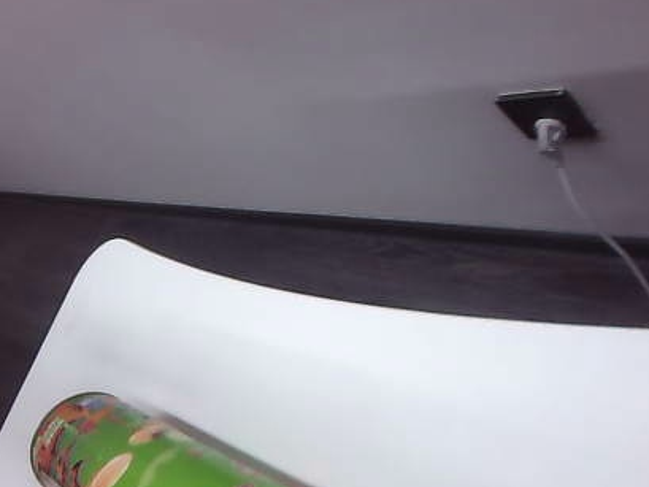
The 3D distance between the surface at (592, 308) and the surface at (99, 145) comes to 117 centimetres.
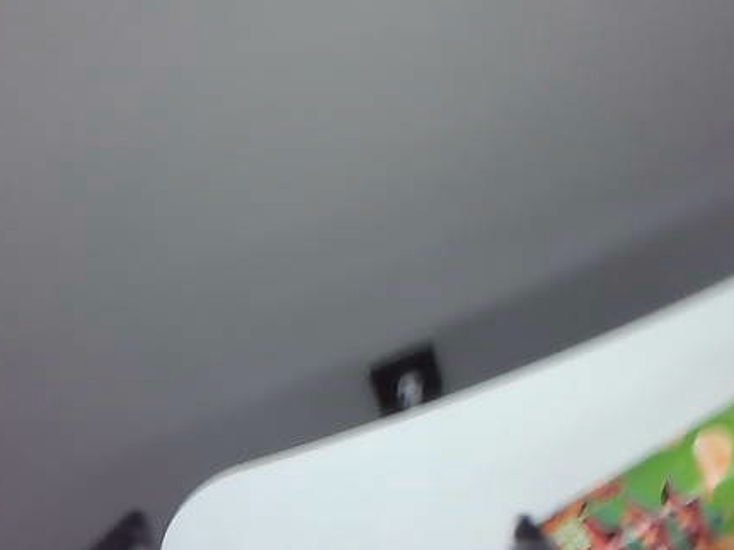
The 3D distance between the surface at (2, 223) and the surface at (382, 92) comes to 38 centimetres.
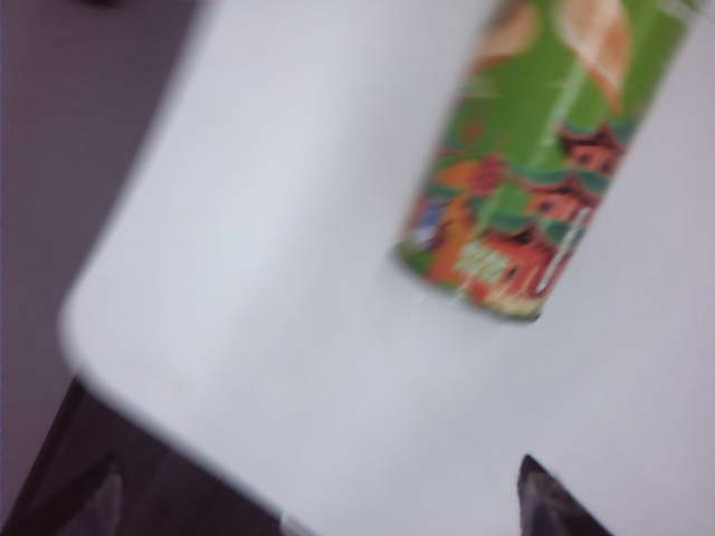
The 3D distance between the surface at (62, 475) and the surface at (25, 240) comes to 81 centimetres.
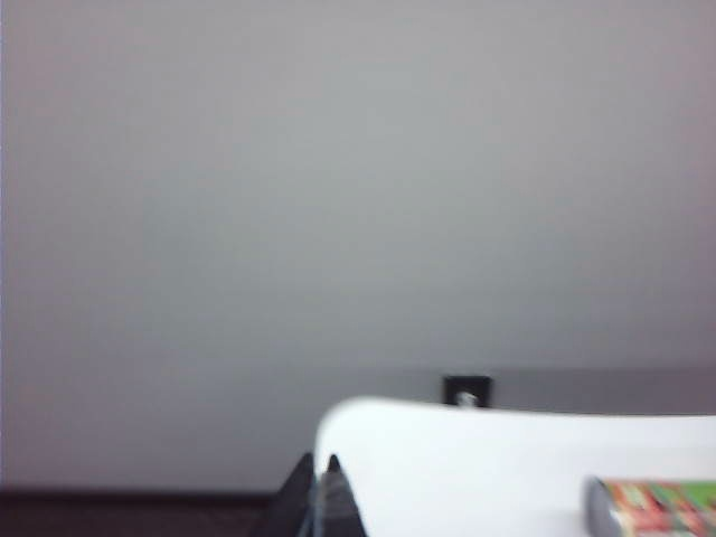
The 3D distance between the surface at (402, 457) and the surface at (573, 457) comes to 15 centimetres.
